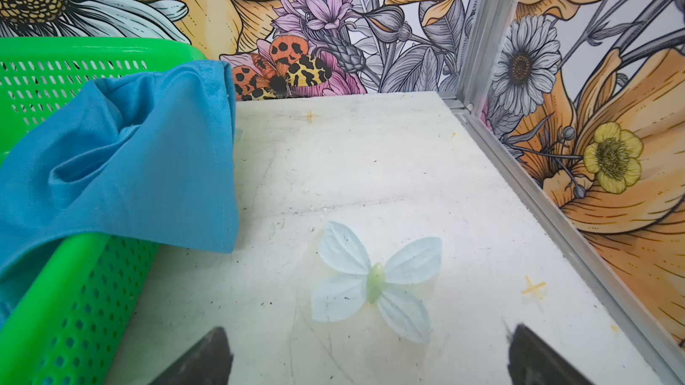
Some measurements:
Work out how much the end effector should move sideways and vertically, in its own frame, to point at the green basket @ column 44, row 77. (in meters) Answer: Move 0.304 m to the left and 0.049 m up.
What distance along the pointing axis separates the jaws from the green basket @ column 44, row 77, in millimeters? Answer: That'd be 223 mm.
